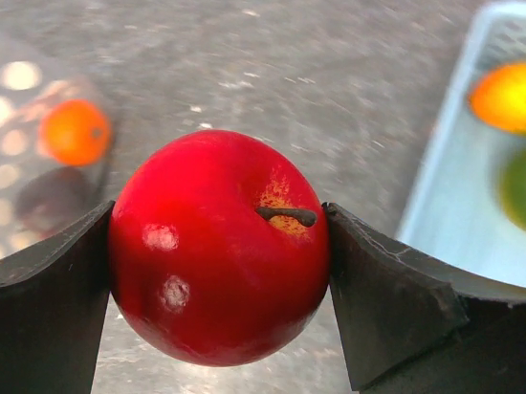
- is the bright red apple thinner than 40 millimetres across
- no
- So which is further, the light-blue basket or the green fruit?
- the light-blue basket
- Quick check: how far is the bright red apple at (220, 276) from the green fruit at (515, 179), in millimetres?
- 280 millimetres
